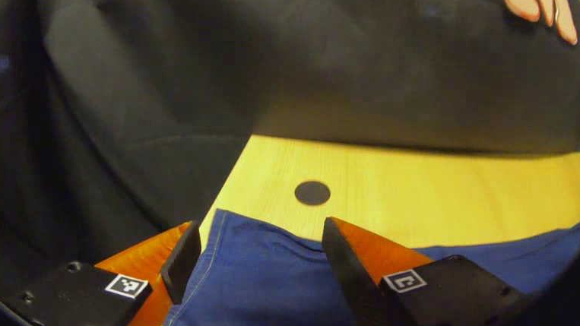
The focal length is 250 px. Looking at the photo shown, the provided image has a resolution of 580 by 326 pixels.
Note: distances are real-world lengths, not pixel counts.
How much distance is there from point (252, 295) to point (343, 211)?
17.3 cm

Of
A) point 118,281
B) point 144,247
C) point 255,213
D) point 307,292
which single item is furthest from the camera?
point 255,213

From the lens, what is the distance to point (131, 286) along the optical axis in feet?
0.206

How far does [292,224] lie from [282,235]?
0.023m

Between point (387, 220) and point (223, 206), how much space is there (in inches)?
8.96

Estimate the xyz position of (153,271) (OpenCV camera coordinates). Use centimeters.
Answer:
(-5.4, 5.5, 8.1)

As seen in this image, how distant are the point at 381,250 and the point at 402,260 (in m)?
0.014

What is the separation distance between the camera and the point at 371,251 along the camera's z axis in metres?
0.106

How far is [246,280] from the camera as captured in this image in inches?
9.65

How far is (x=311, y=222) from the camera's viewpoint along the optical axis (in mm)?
316

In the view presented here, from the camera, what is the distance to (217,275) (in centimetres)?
24.6

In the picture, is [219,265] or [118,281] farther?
[219,265]

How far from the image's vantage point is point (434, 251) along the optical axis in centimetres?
26.1

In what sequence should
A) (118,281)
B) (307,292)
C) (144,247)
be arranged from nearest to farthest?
(118,281) → (144,247) → (307,292)

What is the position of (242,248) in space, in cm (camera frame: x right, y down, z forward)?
(-5.4, 12.2, 27.9)

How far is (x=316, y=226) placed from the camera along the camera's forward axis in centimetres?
31.1

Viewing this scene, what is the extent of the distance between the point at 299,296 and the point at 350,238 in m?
0.165

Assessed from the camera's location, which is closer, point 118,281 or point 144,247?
point 118,281

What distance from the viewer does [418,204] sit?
1.074 feet

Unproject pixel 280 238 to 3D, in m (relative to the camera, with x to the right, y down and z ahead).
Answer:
(-0.010, 0.109, 0.293)

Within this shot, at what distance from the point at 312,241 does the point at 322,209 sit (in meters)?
0.058

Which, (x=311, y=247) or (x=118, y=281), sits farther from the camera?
(x=311, y=247)

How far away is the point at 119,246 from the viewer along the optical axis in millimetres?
520
